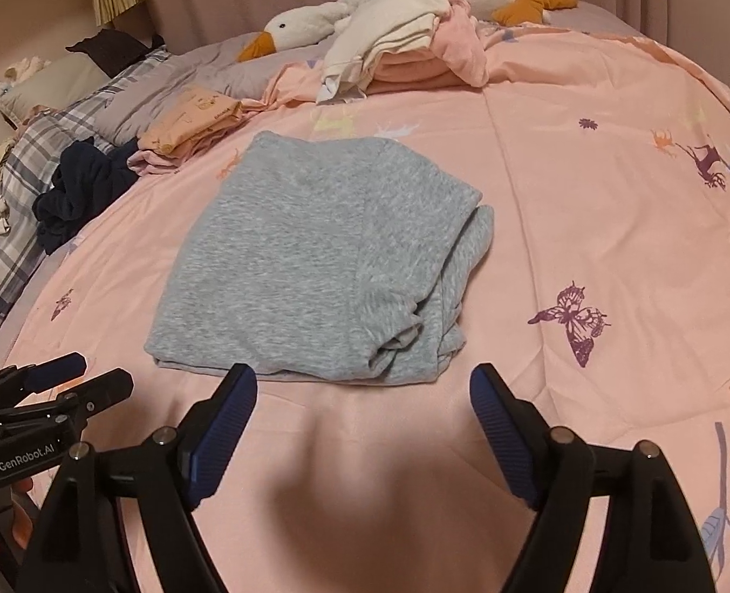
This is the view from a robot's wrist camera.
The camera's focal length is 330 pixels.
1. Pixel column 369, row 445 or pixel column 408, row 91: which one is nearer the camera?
That's pixel column 369, row 445.
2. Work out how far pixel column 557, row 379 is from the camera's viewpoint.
It's about 16.1 cm away.
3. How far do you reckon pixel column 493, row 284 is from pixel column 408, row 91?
They're about 40.3 cm apart.
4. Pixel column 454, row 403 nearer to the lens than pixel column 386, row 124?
yes
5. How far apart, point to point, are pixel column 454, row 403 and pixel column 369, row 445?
I'd say 5.2 cm.
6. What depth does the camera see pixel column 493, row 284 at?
Roughly 21.4 cm.
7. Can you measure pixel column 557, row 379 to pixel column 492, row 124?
Close to 32.1 cm.
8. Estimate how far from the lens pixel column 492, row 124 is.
Close to 34.6 cm.
